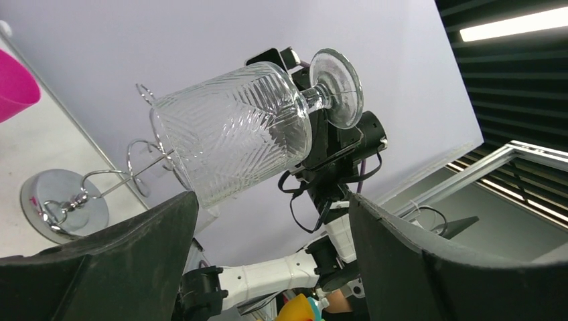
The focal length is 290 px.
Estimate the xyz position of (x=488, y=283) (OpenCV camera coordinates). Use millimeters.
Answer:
(34, 20, 48)

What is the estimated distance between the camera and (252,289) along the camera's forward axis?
53.2 centimetres

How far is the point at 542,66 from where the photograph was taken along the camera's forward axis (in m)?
1.905

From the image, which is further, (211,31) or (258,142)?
(211,31)

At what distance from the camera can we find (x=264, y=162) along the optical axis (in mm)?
143

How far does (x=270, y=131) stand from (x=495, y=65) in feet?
9.206

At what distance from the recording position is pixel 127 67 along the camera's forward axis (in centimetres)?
70.5

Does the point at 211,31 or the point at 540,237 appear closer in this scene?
the point at 211,31

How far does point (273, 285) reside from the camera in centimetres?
54.7

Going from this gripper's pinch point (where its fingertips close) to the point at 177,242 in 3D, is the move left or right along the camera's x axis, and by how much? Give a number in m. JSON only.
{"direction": "left", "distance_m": 0.039}

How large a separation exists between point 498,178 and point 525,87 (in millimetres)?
1385

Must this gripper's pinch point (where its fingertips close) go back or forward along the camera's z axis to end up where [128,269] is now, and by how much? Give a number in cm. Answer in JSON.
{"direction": "back", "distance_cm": 6.6}

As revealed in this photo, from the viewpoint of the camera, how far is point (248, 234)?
0.874 meters

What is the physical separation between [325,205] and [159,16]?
611mm

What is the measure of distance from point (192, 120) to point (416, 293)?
108 mm

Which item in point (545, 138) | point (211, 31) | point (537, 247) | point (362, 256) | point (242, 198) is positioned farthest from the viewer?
point (537, 247)

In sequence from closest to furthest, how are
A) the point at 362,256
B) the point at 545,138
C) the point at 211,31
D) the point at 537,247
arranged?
the point at 362,256
the point at 211,31
the point at 545,138
the point at 537,247

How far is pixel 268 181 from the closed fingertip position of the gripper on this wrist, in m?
0.692

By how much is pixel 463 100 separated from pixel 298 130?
909 millimetres

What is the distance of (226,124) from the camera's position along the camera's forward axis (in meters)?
0.133

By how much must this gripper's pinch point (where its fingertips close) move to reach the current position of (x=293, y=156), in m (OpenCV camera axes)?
(0.011, -0.021, 0.001)

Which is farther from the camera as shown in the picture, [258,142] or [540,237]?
[540,237]

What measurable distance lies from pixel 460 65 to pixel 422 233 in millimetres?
3128

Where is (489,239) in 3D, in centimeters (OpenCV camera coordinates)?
(196.7, 71.9, 272.4)

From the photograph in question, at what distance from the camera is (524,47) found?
1953mm

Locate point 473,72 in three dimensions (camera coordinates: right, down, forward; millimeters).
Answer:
(1679, -807, 2524)

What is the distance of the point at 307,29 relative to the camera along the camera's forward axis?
29.20 inches
